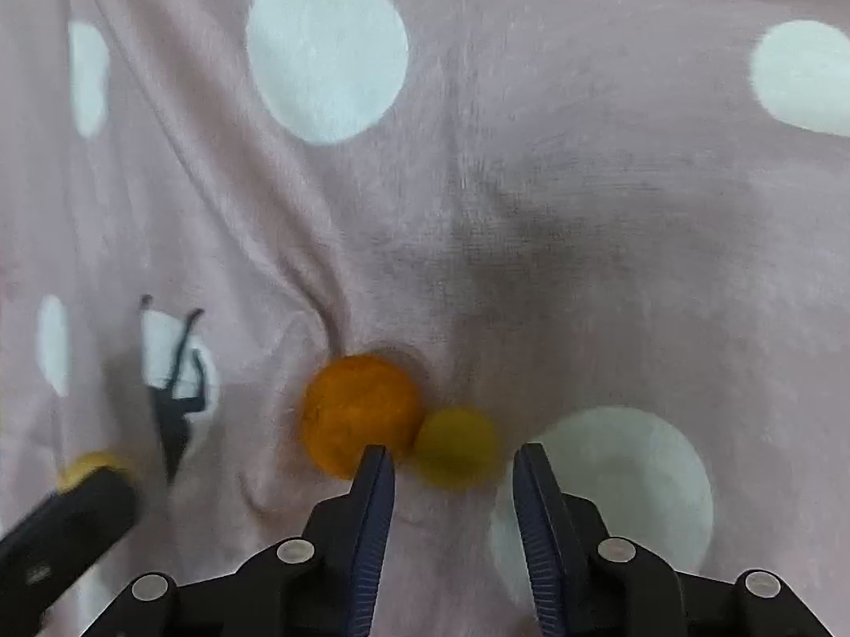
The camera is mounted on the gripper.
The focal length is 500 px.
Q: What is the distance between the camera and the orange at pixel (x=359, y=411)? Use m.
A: 0.146 metres
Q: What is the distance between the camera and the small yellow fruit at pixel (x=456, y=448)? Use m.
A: 0.143 metres
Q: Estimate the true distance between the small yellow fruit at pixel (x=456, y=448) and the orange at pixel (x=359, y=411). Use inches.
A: 1.2 inches
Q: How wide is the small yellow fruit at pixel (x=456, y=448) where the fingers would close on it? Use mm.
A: 26 millimetres
